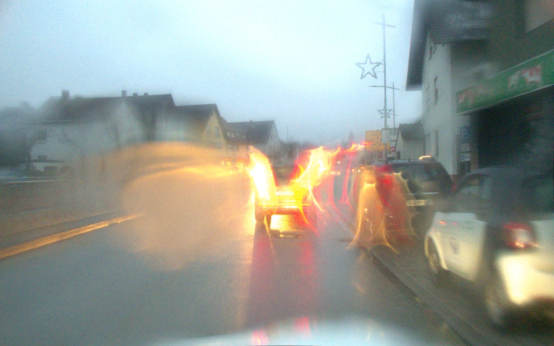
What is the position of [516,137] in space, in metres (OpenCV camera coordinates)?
(6.29, -0.82, 12.45)

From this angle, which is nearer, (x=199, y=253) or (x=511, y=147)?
(x=199, y=253)

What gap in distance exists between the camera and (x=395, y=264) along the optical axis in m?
7.67

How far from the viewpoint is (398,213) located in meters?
9.12

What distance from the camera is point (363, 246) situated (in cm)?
935

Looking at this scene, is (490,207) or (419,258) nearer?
(490,207)

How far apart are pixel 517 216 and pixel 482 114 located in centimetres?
990

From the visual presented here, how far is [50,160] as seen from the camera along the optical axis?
177 ft

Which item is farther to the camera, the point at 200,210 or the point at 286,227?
the point at 200,210

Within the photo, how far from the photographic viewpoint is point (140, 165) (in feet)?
202

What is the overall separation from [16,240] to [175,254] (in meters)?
3.52

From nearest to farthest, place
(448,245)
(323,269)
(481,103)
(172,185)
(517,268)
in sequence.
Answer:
(517,268) < (448,245) < (323,269) < (481,103) < (172,185)

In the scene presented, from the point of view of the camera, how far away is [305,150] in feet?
41.6

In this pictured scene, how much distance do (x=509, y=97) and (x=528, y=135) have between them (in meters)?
2.07

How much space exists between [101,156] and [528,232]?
5398 cm

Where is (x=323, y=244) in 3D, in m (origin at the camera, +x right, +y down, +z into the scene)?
(0.87, 1.49, 9.76)

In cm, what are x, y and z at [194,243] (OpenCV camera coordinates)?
(-181, 144, 963)

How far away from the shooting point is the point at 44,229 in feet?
34.5

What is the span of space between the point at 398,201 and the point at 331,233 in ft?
8.50

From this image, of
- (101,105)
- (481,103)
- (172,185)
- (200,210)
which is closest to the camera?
(481,103)

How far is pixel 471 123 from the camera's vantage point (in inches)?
522

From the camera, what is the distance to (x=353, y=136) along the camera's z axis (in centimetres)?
3576

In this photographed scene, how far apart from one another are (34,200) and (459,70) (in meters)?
18.2
